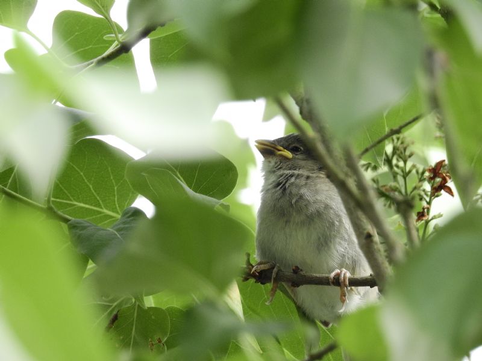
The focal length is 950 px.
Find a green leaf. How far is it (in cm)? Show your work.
Location: (179, 253)
Edge pixels: (97, 275), (251, 232)
Size in the image = √((251 − 97)² + (275 − 232)²) = 160 px
Actual size ≈ 7.0 cm
Depth = focal length × actual size / size in the image = 950 × 7.0 / 160 = 41.6 cm
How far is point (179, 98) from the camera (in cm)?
39.9
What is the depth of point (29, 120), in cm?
39.5
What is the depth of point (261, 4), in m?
0.42
